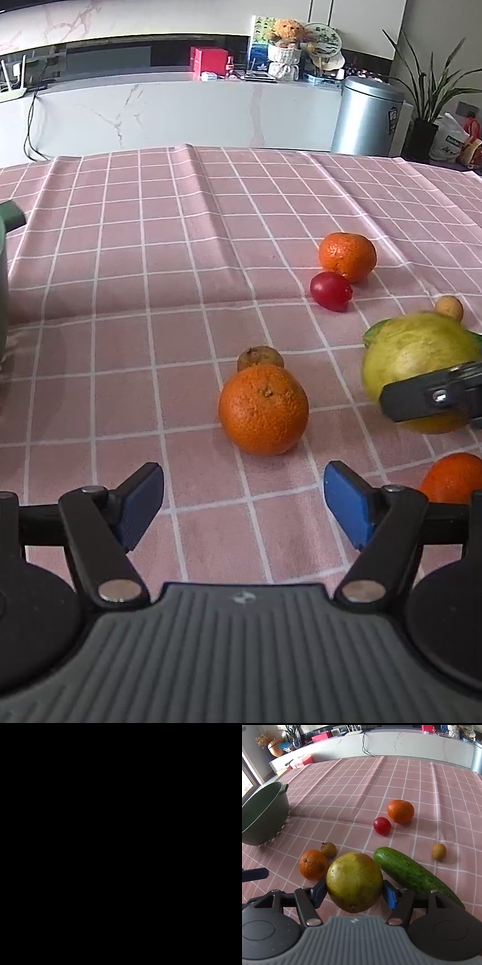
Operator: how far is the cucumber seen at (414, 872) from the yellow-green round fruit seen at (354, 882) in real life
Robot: 8.0 cm.
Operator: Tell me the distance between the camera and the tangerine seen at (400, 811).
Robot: 21.3 cm.
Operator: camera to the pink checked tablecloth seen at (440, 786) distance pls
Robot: 28.7 cm.
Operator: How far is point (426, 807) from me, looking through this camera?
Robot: 25.4 cm.
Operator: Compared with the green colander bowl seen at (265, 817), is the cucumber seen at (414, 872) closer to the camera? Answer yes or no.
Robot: Yes.
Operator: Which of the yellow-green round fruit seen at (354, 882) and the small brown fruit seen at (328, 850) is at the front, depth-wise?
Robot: The yellow-green round fruit.
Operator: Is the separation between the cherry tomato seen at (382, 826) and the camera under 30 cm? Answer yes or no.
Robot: Yes.
